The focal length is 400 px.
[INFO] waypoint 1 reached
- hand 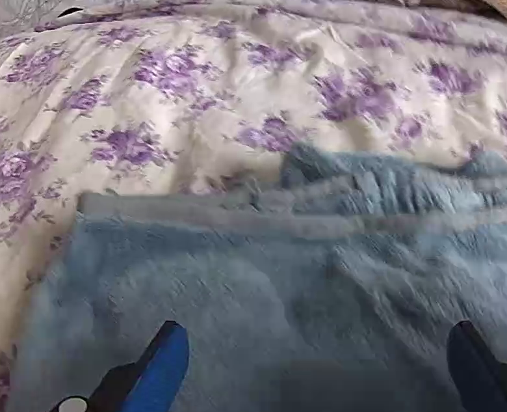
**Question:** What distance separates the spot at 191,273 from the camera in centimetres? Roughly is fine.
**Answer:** The camera is 15 centimetres from the spot at 191,273.

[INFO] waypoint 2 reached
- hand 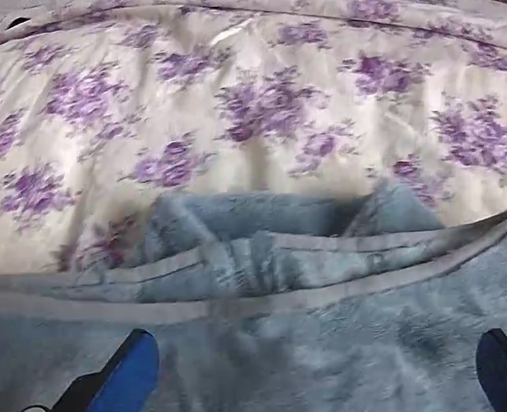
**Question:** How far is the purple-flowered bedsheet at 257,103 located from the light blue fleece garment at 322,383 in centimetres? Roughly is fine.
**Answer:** Just about 21 centimetres.

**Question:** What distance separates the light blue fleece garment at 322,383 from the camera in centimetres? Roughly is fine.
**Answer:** Estimated at 14 centimetres.

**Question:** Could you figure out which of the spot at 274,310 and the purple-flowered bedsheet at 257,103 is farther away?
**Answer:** The farther one is the purple-flowered bedsheet at 257,103.

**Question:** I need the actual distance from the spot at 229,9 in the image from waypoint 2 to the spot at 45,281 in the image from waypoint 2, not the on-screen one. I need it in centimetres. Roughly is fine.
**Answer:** Looks like 29 centimetres.

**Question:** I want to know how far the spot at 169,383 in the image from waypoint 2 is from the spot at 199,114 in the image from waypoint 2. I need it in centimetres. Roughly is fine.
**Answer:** Estimated: 20 centimetres.

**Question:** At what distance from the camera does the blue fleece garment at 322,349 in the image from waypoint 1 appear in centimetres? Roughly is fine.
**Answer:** 14 centimetres from the camera.

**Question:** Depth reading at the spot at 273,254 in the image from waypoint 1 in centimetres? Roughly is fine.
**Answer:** It's 16 centimetres away.

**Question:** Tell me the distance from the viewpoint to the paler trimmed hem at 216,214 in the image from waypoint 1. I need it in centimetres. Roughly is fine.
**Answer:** 16 centimetres.

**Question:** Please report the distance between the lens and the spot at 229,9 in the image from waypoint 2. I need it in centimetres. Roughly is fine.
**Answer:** Somewhere near 35 centimetres.

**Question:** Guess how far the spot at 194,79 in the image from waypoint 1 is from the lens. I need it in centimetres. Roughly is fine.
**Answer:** 33 centimetres.

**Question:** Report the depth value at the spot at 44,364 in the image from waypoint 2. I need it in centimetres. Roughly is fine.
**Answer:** I'd estimate 15 centimetres.

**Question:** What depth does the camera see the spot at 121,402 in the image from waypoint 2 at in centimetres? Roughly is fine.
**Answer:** Roughly 9 centimetres.

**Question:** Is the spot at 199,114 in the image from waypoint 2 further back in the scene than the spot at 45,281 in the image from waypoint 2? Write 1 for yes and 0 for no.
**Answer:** 1

